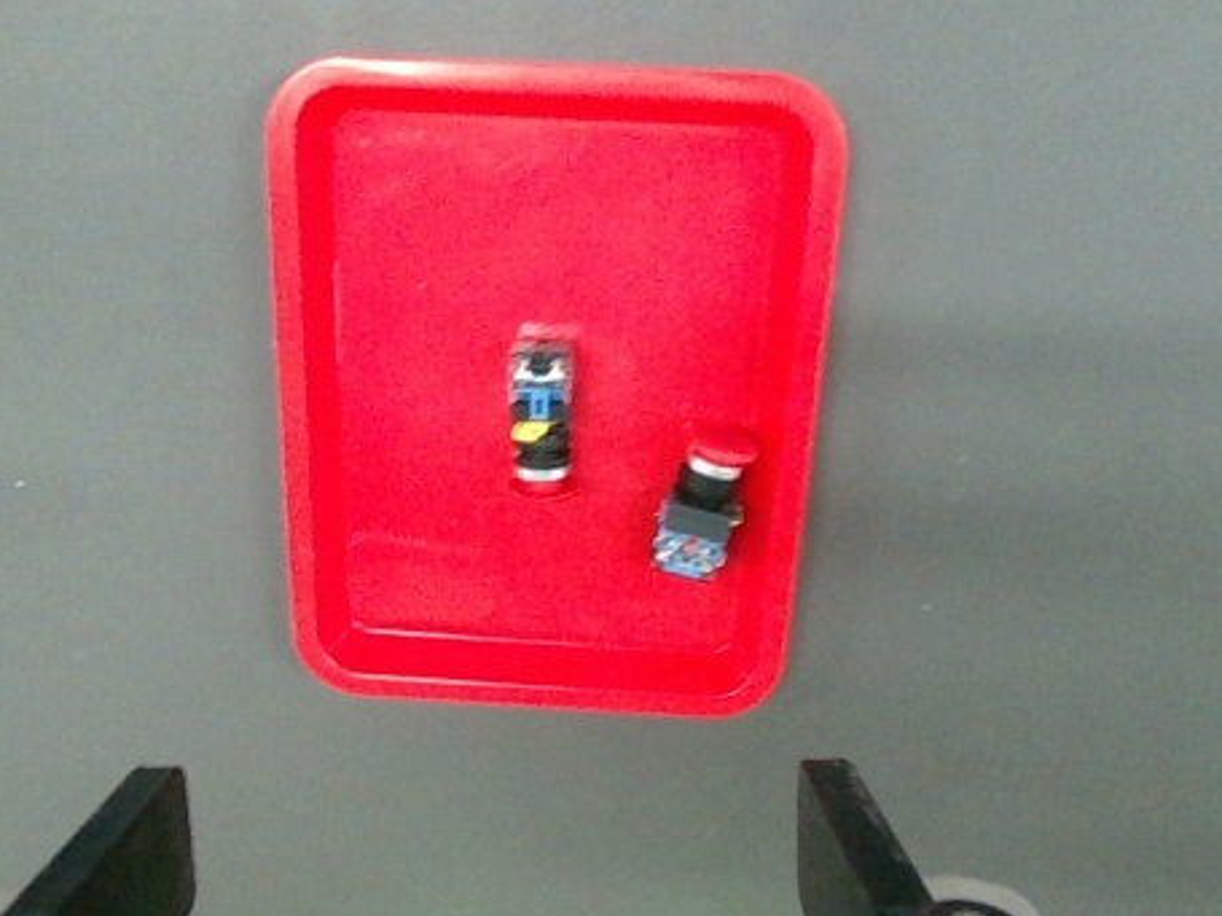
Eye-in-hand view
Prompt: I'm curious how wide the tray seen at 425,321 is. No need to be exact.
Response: About 27 centimeters across.

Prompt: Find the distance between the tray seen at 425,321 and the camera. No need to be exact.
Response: About 53 centimeters from the camera.

